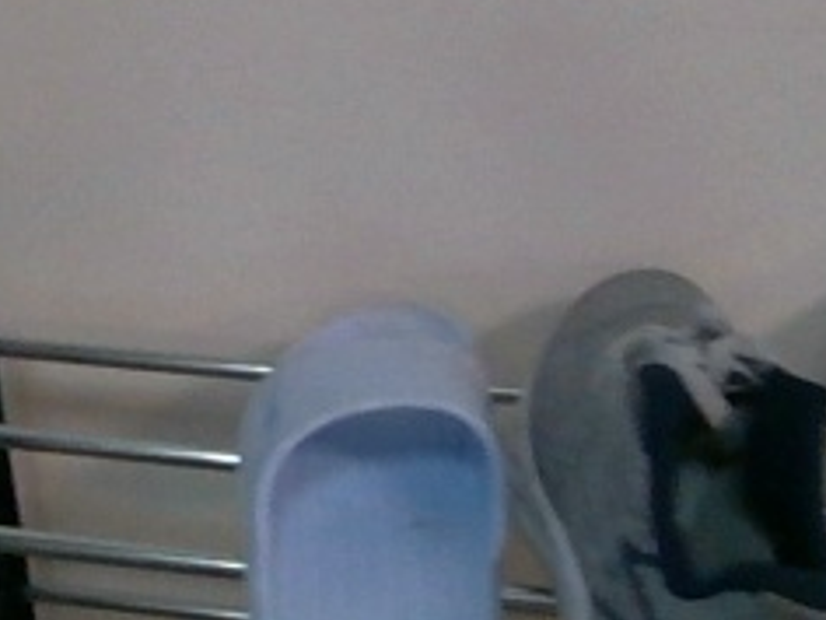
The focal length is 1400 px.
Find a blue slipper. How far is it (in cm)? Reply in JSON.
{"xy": [379, 569], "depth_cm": 49.0}
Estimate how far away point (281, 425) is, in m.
0.540
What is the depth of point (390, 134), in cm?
59.5
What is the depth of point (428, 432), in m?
0.528
